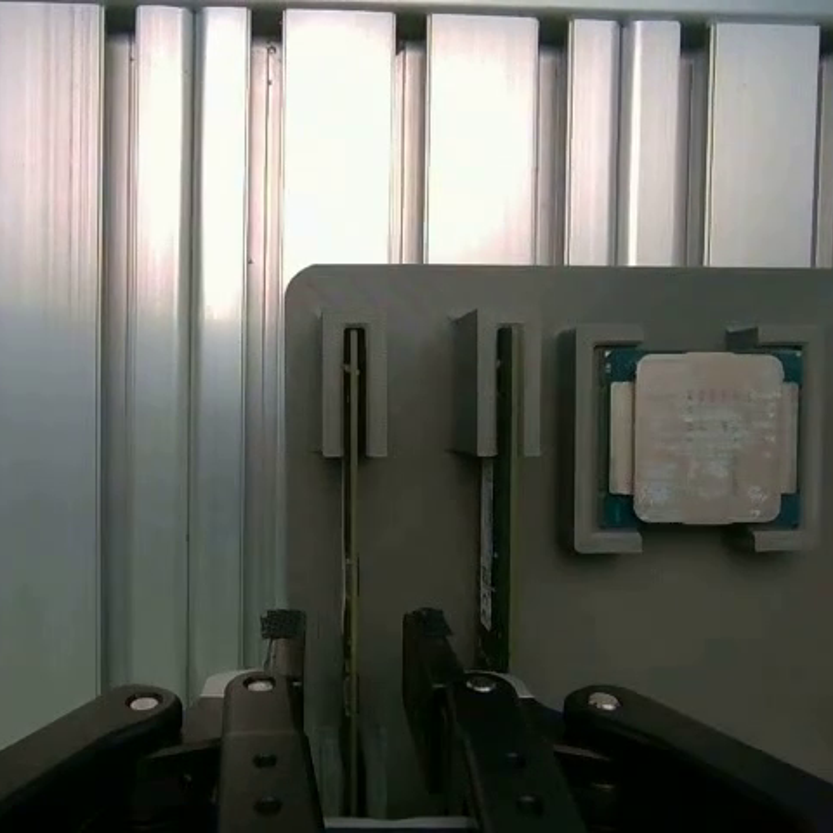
Operator: I'd like to know the width of the square silvery processor chip. I need it in centimetres. Roughly is fine. Answer in JSON.
Robot: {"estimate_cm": 4}
Operator: distance camera the grey fixture plate
I need it in centimetres. Roughly is fine. Answer in JSON.
Robot: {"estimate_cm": 18}
Operator: How far from the grey fixture plate at pixel (x=422, y=575) is the square silvery processor chip at pixel (x=708, y=439)? I need it in centimetres. Roughly is fine. Answer in JSON.
Robot: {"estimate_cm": 8}
